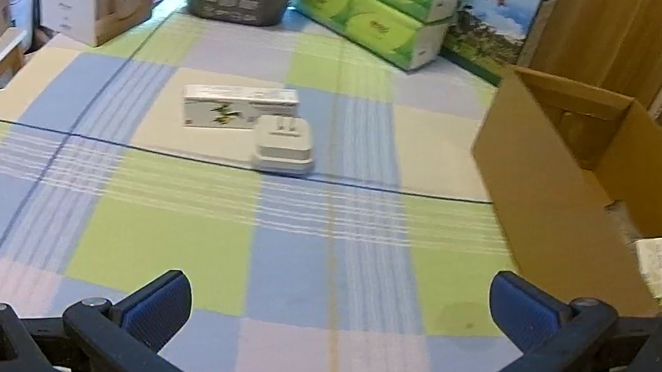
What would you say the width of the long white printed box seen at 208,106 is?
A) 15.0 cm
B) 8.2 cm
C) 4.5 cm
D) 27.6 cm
C
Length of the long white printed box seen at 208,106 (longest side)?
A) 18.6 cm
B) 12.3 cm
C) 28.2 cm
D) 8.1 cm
B
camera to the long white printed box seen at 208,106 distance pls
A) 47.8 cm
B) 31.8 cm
A
